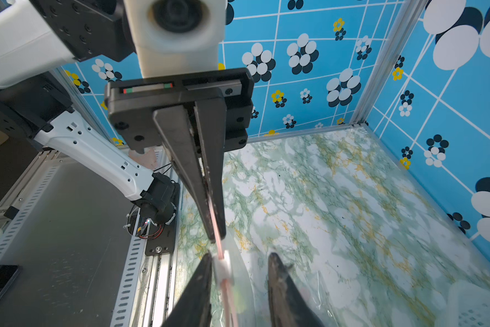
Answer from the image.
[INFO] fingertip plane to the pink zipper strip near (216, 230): 1.6 cm
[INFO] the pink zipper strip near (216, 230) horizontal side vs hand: left
